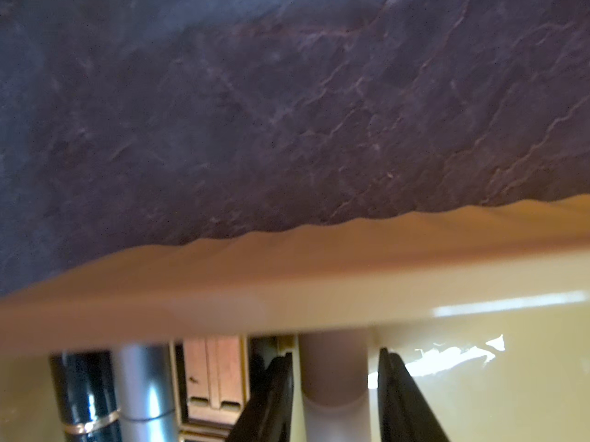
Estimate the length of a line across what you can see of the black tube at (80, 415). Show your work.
Real span ≈ 1.6 cm
Endpoints: (60, 418), (117, 410)
Span in pixels = √((117 - 60)² + (418 - 410)²) = 58 px
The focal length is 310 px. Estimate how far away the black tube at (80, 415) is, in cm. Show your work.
Distance from the camera = focal length · real span / span in pixels = 310 · 1.6 / 58 = 8.6 cm
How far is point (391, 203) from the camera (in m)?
0.099
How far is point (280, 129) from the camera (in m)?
0.097
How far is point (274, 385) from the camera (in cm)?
7.9
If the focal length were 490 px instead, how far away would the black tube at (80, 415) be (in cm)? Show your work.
Distance from the camera = focal length · real span / span in pixels = 490 · 1.6 / 58 = 13.5 cm
